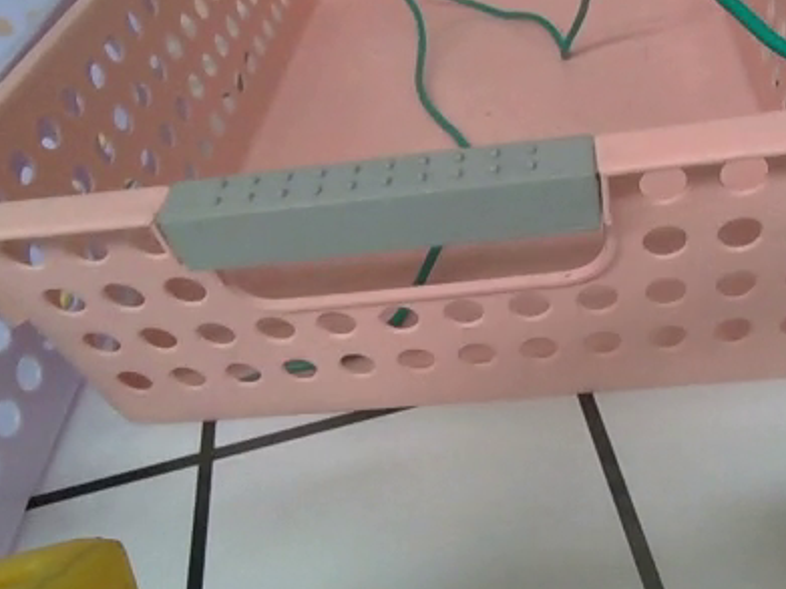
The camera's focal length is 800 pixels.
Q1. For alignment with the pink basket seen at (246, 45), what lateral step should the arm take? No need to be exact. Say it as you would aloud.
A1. Left by eleven centimetres.

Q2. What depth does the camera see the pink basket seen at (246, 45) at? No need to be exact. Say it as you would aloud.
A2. Thirty-two centimetres.

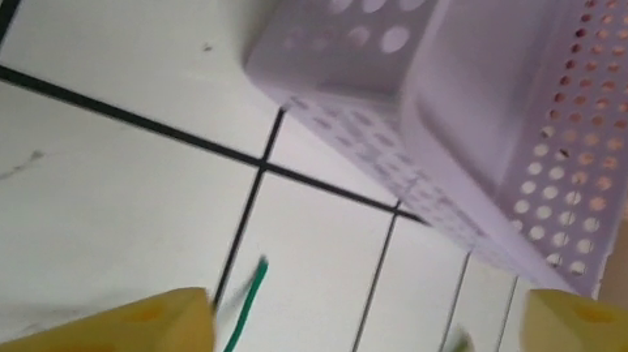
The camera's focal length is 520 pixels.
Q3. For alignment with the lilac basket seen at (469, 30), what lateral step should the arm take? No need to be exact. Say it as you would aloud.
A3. Right by six centimetres.

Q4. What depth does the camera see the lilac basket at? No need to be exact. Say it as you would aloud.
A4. Thirty-one centimetres.

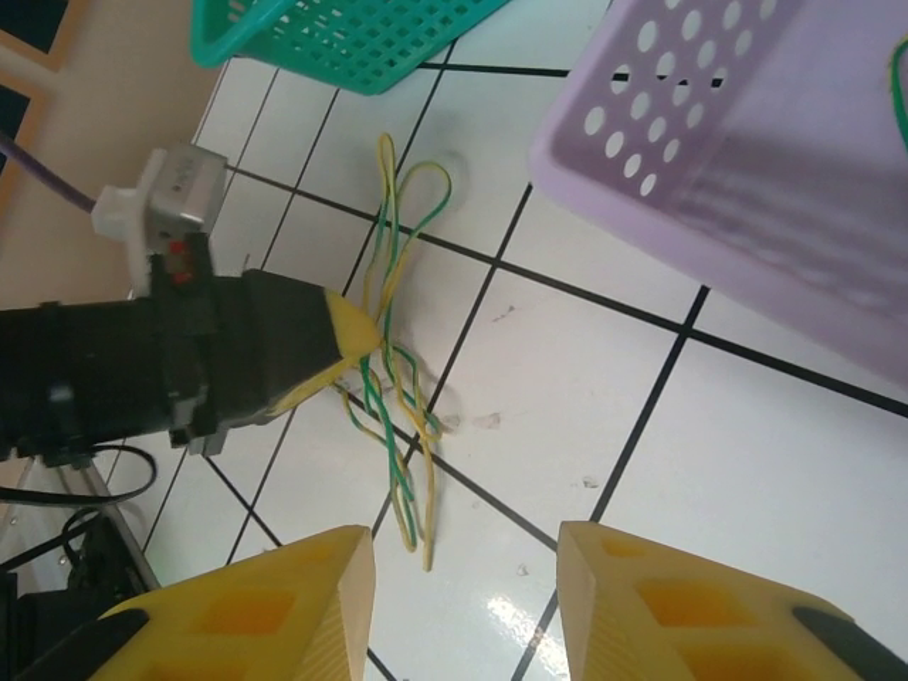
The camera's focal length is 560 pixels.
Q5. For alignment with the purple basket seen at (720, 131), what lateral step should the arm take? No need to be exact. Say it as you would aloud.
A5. Right by ten centimetres.

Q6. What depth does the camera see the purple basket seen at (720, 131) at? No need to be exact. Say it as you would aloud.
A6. Twenty-one centimetres.

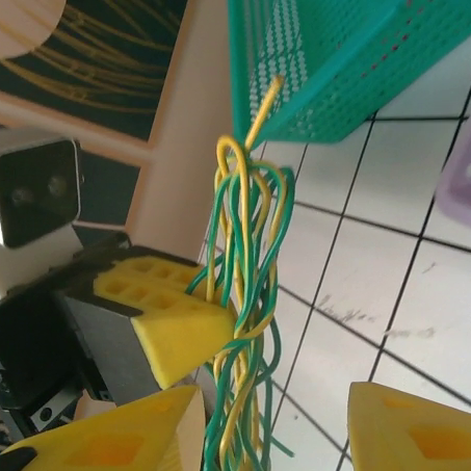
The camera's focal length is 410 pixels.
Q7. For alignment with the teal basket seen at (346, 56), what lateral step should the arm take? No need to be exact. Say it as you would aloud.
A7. Right by six centimetres.

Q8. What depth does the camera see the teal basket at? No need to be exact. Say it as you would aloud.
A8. Thirty centimetres.

